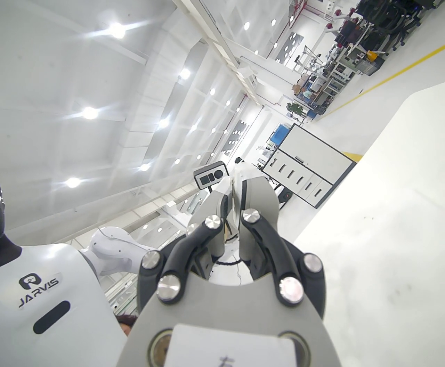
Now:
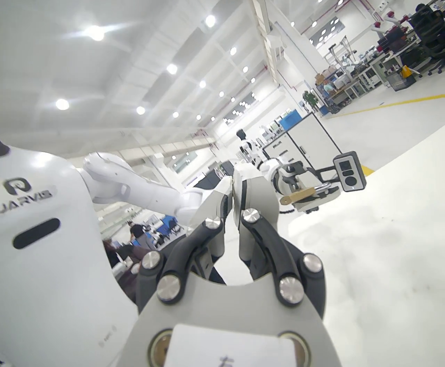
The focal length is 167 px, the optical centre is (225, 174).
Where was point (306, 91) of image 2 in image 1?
[288, 103]
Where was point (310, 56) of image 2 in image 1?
[281, 73]
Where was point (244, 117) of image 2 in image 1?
[240, 144]
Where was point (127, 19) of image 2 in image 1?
[114, 96]
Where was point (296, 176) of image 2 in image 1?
moved
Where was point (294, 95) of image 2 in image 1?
[280, 110]
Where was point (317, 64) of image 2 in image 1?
[289, 77]
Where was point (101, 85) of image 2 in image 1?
[105, 156]
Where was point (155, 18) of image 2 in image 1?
[137, 89]
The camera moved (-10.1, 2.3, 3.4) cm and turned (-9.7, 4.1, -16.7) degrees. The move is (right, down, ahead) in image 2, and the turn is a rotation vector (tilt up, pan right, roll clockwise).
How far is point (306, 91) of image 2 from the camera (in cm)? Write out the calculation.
In image 1: (288, 103)
Lens distortion: small
With the camera's turn undone = (288, 103) rotated by (9.7, -4.1, 16.7) degrees = (302, 91)
Parallax in x = 302 - 306 = -4 px, too small to triangulate
Depth by eye: about 515.6 cm
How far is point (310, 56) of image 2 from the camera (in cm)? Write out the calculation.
In image 1: (281, 73)
Lens distortion: small
With the camera's turn undone = (281, 73) rotated by (9.7, -4.1, 16.7) degrees = (307, 56)
Parallax in x = 307 - 310 = -3 px, too small to triangulate
Depth by eye: about 395.4 cm
